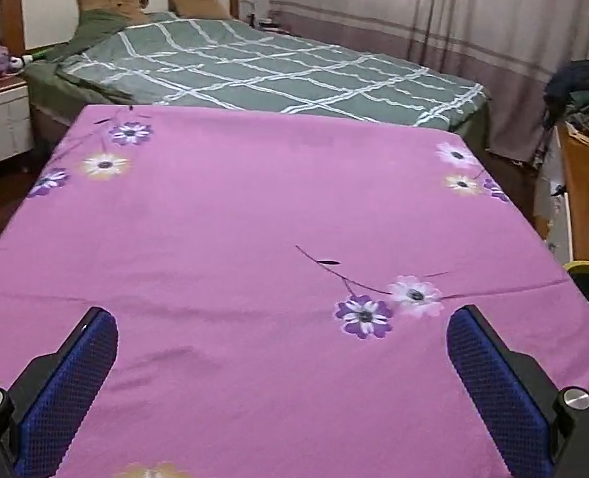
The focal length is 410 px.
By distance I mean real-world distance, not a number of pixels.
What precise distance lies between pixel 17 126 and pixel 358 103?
5.158ft

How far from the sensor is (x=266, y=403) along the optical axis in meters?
0.25

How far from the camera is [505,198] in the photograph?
1.739 ft

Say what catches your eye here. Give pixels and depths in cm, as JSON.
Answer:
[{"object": "table", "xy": [254, 228], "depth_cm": 39.9}]

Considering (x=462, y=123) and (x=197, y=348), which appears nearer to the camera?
(x=197, y=348)

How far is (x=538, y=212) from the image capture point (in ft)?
5.64

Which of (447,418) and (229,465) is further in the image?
(447,418)

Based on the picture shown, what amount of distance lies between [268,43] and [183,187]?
2.20 m

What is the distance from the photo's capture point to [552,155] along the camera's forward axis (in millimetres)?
1729

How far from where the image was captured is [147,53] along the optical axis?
1.82m

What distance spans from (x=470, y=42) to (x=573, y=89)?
1.02 metres

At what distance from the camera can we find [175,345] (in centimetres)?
27.2

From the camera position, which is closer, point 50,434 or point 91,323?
point 50,434

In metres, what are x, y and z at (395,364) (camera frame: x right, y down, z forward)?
(0.075, 0.094, 0.288)

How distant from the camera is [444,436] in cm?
23.6

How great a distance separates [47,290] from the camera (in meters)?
0.29

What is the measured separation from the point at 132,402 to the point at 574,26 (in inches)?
130.49

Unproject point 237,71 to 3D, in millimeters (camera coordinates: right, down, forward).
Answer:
(-243, -719, 1638)
